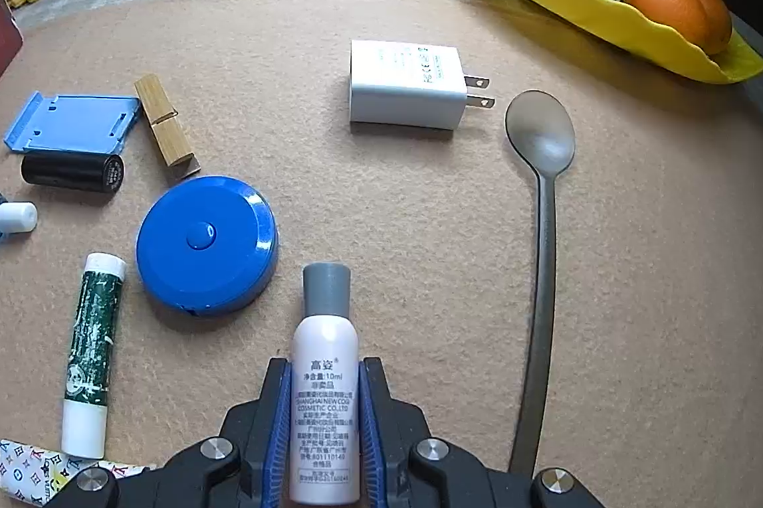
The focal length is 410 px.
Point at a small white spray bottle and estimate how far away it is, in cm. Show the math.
Pixel: (326, 402)
Endpoints: (291, 384), (359, 384)
Span in pixels = 359 - 291 = 68 px
Physical span ≈ 1.9 cm
Depth = focal length · physical span / span in pixels = 410 · 1.9 / 68 = 11.5 cm
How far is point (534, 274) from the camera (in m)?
0.140
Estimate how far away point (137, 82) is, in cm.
16.2
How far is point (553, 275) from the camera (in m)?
0.139
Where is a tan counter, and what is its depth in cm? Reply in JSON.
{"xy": [389, 216], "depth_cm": 14.9}
